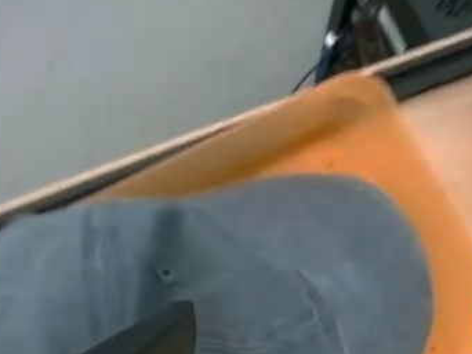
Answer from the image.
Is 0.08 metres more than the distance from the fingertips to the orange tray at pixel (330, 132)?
no
